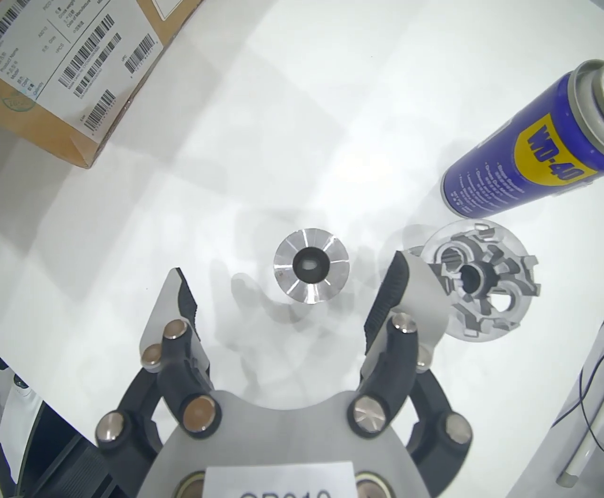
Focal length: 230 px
Calculate the distance from the box seen at (71,80) to the blue spray can seen at (523,165). (in metres) A rough figure will do.
Answer:
0.26 metres
how far away is point (391,195) from the larger cast metal disc seen at (481,278)
(in metres) A rough figure will do.
Answer:
0.08 metres
is the camera less than 0.07 metres away from the blue spray can seen at (523,165)
True or false?
Answer:
False
Let me check the distance from point (250,24) to point (342,230). (in metres) A rough figure will do.
Answer:
0.20 metres
The larger cast metal disc seen at (481,278) closer than point (327,374)? True or false?
Answer:
True
the depth at point (178,197)? (in metres) A rough figure will do.
Answer:
0.18 metres
